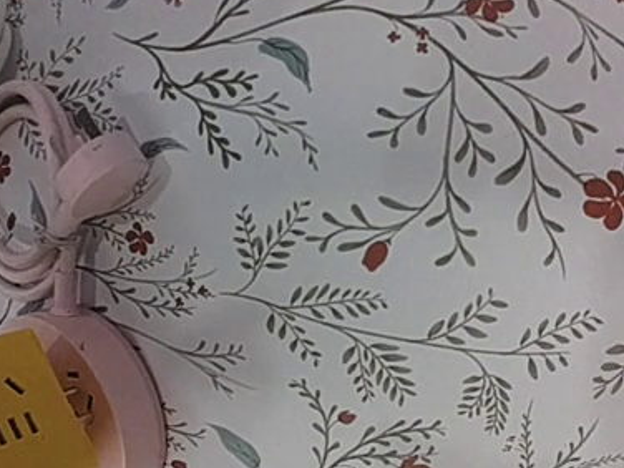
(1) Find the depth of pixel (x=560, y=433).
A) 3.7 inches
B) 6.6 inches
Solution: B
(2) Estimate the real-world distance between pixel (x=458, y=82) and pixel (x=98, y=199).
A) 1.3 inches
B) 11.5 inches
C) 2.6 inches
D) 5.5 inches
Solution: D
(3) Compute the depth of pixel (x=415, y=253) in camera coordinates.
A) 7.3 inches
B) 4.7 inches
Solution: A
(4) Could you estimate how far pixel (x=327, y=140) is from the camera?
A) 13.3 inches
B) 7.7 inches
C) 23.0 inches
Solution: B
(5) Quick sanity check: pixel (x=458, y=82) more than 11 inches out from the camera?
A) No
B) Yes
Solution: A
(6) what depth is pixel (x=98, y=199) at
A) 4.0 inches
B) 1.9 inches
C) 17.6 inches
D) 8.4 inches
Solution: D
